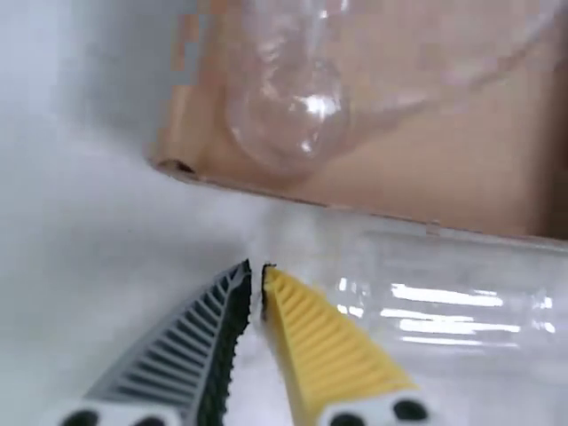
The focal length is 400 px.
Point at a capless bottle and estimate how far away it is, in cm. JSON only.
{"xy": [444, 302], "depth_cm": 15.9}
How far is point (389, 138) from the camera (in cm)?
16.2
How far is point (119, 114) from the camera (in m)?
0.142
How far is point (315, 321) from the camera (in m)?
0.106
